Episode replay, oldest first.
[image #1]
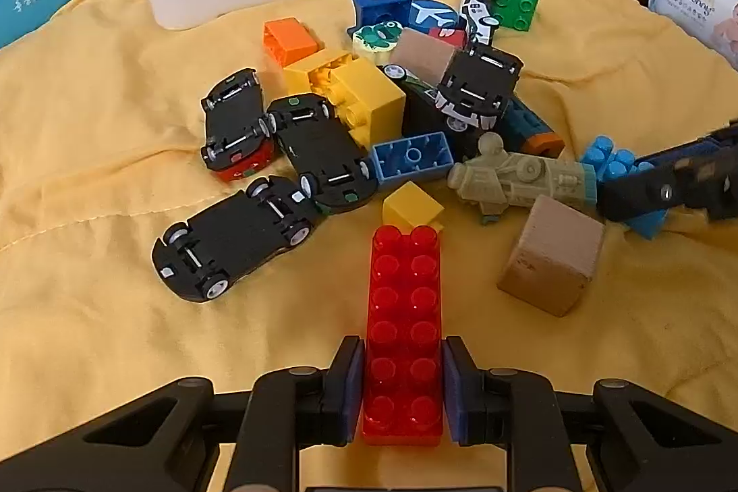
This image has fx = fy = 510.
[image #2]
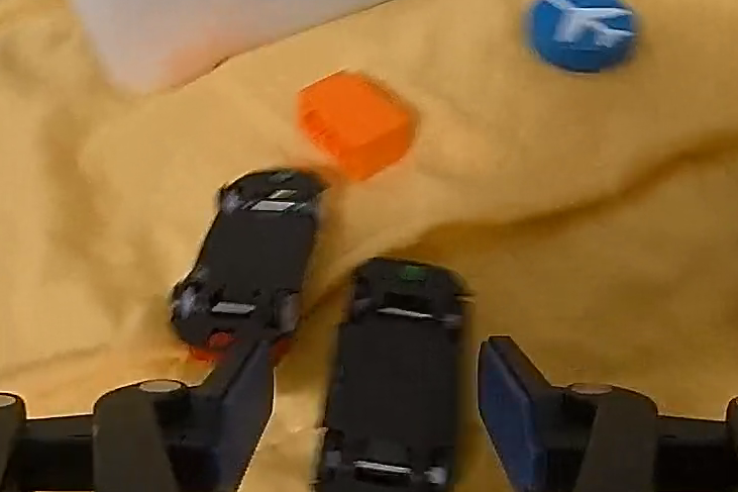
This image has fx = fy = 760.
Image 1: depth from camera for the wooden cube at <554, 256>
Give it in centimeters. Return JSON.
{"estimate_cm": 16.6}
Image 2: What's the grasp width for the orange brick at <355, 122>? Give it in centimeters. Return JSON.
{"estimate_cm": 3.4}
